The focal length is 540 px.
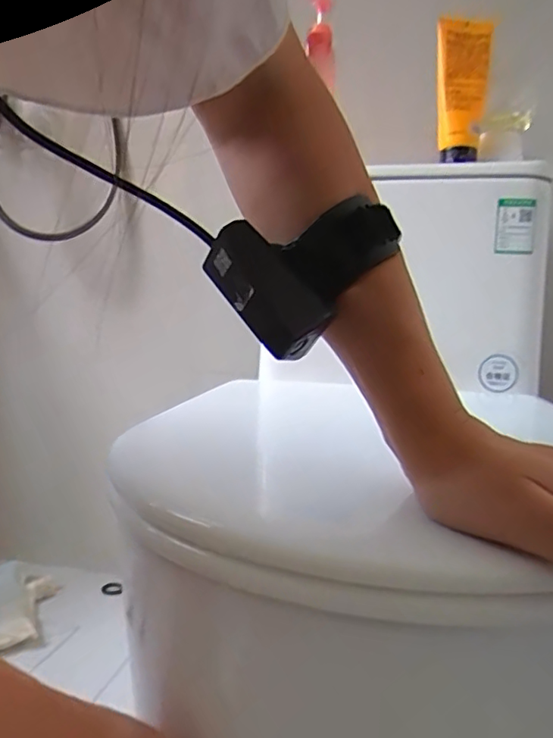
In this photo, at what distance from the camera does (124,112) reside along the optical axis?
9.57 inches

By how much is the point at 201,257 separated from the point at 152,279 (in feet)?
0.38

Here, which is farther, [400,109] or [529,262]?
[400,109]

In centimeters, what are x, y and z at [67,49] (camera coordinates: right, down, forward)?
(-9.0, -13.8, 23.5)

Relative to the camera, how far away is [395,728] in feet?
1.02

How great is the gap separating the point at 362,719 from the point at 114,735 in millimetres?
140

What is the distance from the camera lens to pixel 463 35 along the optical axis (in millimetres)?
688

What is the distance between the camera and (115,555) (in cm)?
98.3

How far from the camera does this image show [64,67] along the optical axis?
238 mm

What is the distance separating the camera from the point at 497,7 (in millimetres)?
683

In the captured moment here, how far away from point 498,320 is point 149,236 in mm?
601

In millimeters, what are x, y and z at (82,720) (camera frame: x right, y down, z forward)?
(-92, 166, 258)

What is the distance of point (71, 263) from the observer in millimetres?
1023

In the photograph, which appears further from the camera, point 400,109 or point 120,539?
point 120,539

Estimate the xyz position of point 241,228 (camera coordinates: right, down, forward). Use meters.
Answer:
(-0.018, -0.070, 0.272)

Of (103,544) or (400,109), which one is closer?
(400,109)

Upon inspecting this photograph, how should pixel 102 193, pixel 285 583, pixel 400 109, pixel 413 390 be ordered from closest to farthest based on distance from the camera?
pixel 285 583, pixel 413 390, pixel 400 109, pixel 102 193

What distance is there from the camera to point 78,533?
3.330 feet

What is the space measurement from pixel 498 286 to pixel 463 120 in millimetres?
214

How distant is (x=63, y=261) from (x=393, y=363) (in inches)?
35.97

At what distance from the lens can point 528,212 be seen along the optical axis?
64.7cm

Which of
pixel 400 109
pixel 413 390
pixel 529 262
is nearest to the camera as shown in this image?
pixel 413 390
